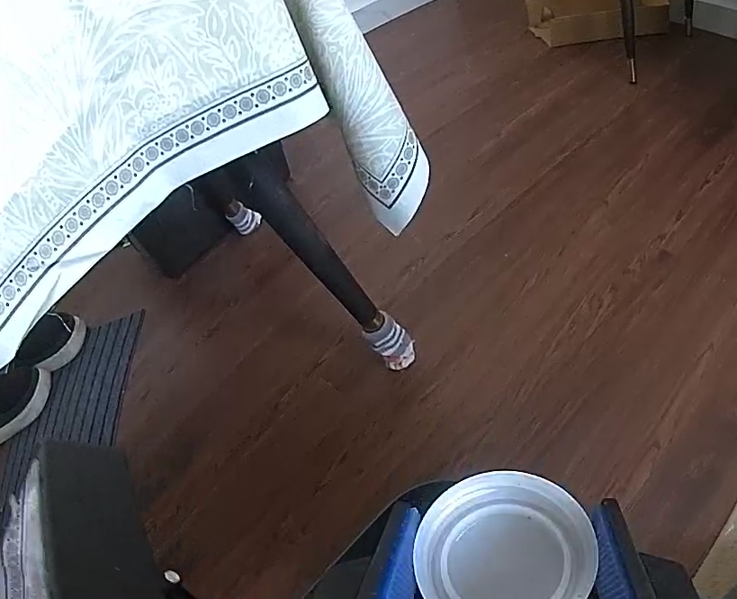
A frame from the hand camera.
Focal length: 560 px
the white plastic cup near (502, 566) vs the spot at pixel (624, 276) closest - The white plastic cup near (502, 566).
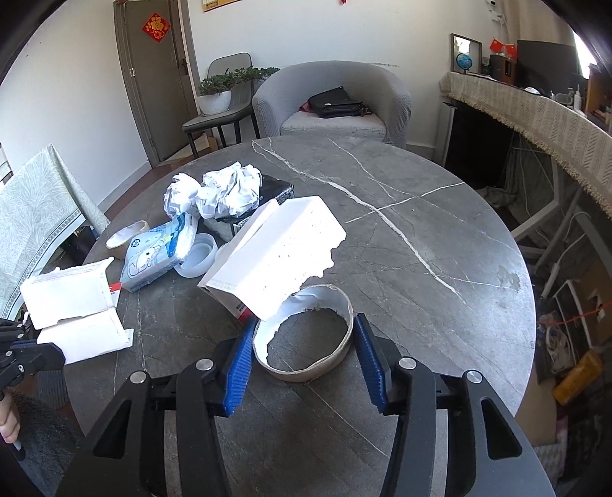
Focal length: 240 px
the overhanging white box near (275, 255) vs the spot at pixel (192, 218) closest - The overhanging white box near (275, 255).
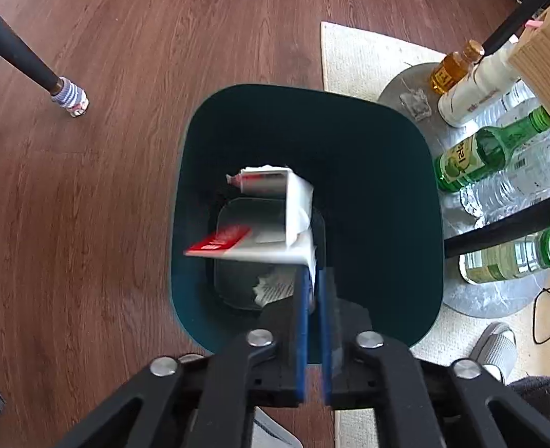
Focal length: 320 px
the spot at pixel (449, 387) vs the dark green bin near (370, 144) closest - The spot at pixel (449, 387).
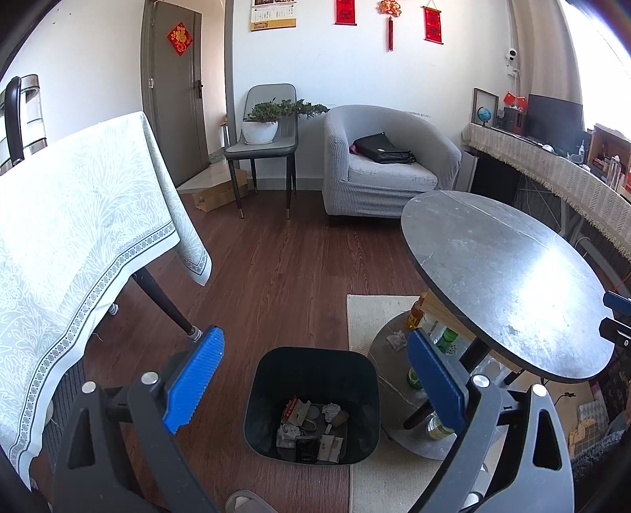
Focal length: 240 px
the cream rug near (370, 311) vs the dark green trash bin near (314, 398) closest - The dark green trash bin.
